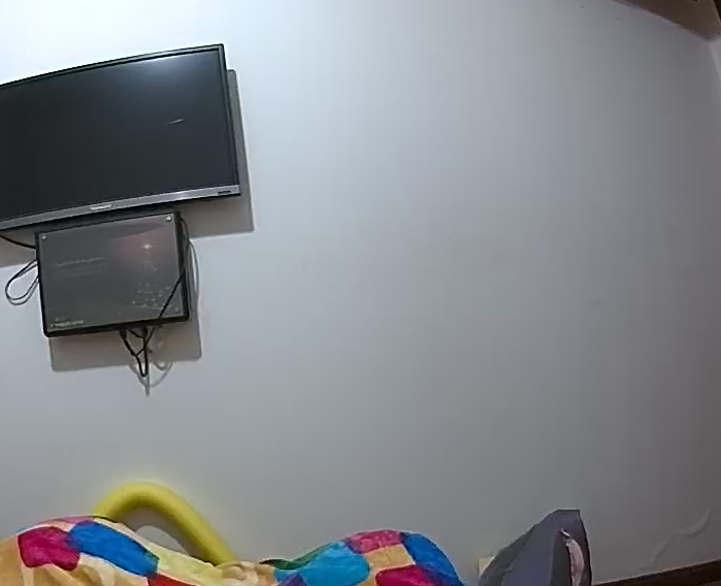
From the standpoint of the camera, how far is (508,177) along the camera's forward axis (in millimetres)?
1787

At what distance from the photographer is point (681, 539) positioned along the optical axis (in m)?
1.843

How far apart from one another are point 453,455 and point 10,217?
1352 mm

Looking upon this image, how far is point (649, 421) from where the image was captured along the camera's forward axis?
1825 mm

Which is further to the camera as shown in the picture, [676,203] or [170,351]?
[676,203]

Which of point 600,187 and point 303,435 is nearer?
point 303,435

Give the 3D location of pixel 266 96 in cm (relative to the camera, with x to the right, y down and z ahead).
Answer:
(-23.0, -54.8, 169.8)

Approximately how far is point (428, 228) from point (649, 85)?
97.7cm

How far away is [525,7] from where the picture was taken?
184.7 centimetres

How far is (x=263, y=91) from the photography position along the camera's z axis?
169.9cm

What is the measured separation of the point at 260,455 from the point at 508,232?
0.924 meters

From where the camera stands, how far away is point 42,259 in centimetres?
150.2

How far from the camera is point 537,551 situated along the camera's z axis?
4.992ft

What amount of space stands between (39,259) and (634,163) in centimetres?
175.1

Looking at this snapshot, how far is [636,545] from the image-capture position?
5.936ft

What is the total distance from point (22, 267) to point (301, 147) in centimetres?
82.4

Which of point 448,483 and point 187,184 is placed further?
point 448,483

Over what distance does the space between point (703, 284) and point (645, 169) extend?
1.310 feet

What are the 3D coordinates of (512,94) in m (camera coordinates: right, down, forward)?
(0.467, -0.601, 1.811)

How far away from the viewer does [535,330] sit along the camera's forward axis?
177.1 cm

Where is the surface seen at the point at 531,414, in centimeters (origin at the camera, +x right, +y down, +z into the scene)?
(49.5, 31.8, 175.7)
